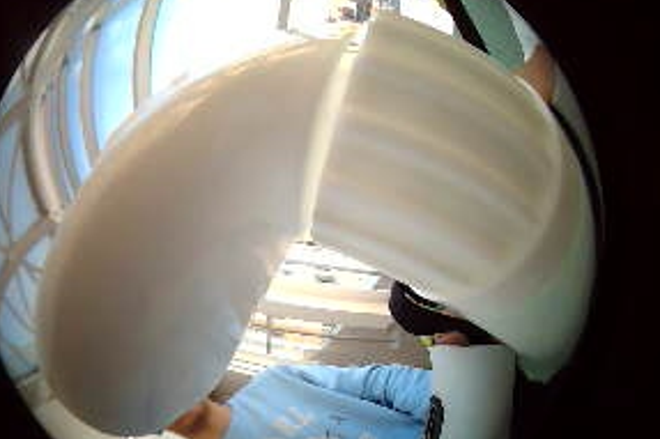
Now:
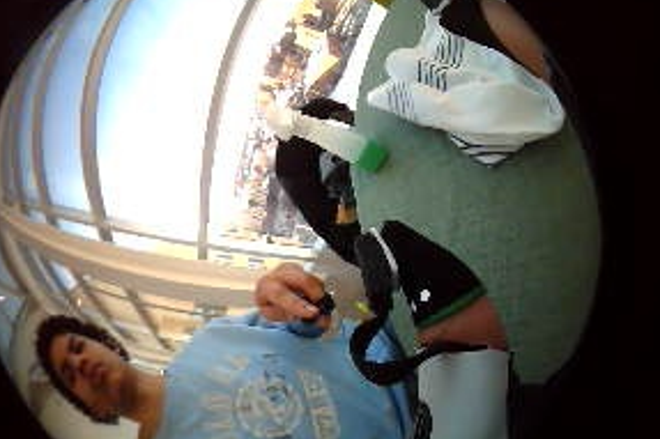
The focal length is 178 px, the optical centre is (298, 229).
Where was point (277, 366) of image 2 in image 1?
[339, 428]
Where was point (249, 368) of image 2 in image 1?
[313, 426]
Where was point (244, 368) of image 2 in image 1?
[308, 425]
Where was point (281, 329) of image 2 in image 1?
[347, 391]
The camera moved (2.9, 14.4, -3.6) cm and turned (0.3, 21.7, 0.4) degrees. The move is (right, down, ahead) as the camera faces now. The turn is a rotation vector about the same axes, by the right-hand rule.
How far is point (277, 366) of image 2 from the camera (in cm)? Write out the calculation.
Match in image 1: (339, 428)
Lens distortion: too large to triangulate
Estimated depth ≈ 24.9 cm
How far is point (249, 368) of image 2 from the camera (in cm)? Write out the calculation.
Match in image 1: (313, 426)
Lens distortion: too large to triangulate
Estimated depth ≈ 24.0 cm
